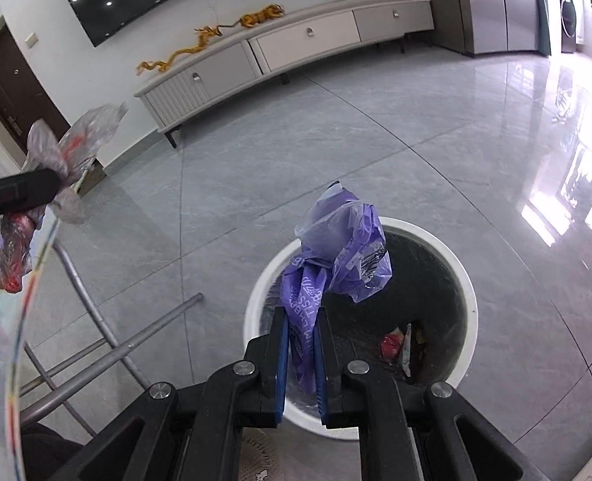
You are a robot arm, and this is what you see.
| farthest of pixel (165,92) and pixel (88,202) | pixel (88,202) |
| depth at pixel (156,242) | 89.3 cm |
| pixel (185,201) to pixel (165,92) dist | 67.2 cm |
